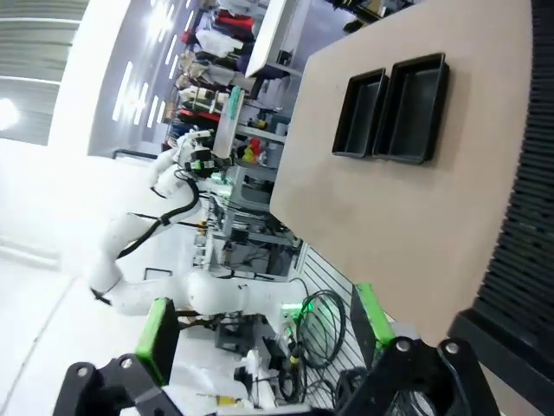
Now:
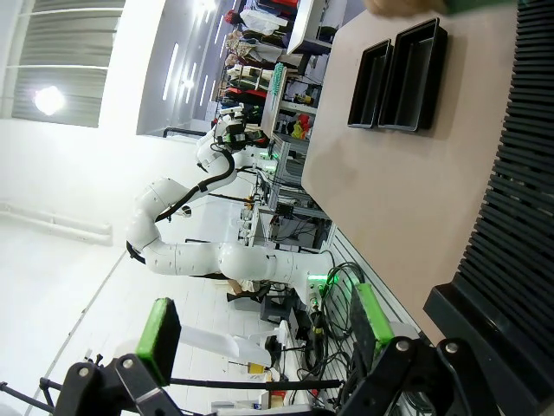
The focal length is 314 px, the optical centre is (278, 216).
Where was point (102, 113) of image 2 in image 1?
[52, 130]
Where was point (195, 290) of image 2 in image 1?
[146, 318]
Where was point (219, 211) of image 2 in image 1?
[172, 237]
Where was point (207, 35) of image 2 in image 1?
[159, 54]
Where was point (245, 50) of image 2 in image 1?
[198, 72]
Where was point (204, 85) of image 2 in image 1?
[153, 106]
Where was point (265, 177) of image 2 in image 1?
[219, 202]
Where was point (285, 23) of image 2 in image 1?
[240, 46]
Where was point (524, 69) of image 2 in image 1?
[540, 111]
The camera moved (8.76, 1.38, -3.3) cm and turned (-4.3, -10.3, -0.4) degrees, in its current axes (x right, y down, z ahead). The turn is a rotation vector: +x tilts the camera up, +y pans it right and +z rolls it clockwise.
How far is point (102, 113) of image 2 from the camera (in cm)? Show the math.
In image 1: (52, 130)
Lens distortion: too large to triangulate
Depth ≈ 373.3 cm
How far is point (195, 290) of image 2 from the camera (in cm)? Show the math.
In image 1: (146, 318)
Lens distortion: too large to triangulate
Depth ≈ 406.6 cm
